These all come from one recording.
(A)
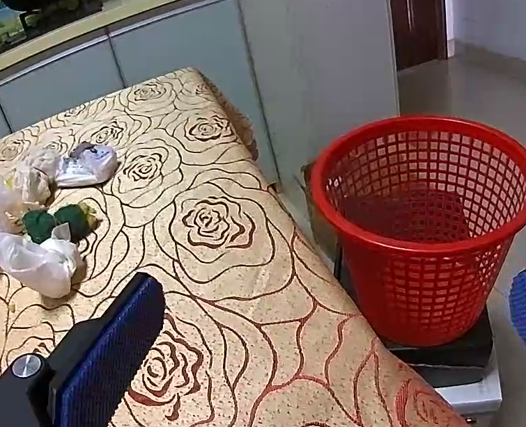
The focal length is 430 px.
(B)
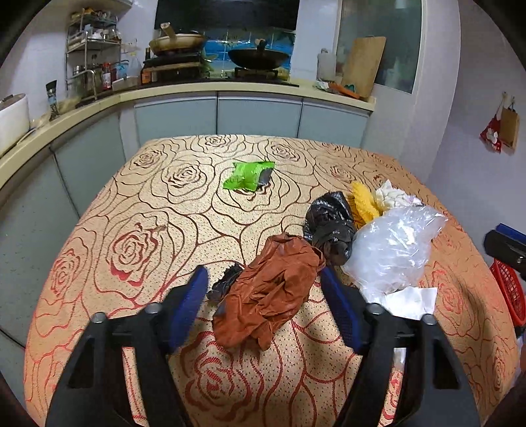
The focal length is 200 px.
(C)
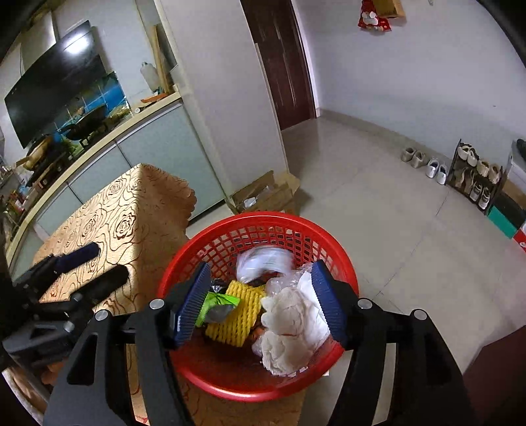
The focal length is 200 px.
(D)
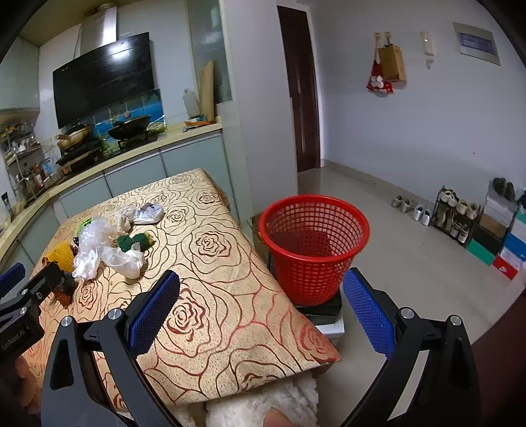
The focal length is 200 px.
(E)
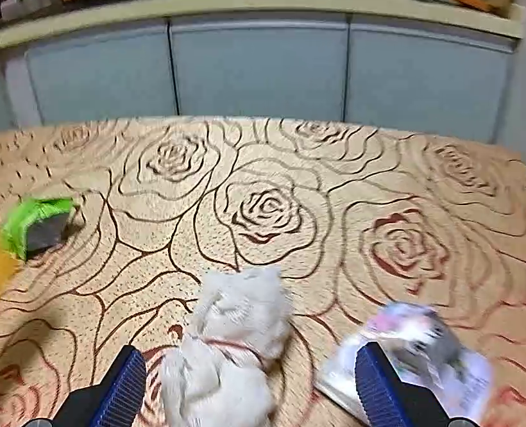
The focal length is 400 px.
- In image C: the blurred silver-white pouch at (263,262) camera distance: 25 cm
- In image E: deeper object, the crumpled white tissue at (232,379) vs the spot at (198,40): the spot at (198,40)
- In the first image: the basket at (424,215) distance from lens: 48 cm
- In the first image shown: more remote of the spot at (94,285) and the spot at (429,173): the spot at (429,173)
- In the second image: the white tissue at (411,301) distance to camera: 12 cm
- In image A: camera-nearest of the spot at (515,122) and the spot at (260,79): the spot at (260,79)
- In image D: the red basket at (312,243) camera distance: 49 cm
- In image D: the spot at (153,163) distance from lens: 100 cm
